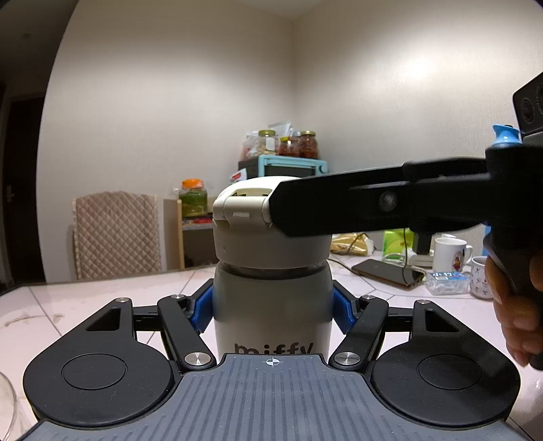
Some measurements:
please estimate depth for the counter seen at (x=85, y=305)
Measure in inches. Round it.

13 in or so.

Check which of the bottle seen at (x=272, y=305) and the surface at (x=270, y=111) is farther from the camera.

The farther one is the surface at (x=270, y=111).

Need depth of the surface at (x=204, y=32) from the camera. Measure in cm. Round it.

Depth: 123 cm.

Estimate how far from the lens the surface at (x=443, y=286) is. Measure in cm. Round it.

It's about 39 cm away.

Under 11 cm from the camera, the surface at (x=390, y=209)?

yes

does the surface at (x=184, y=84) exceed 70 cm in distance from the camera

yes

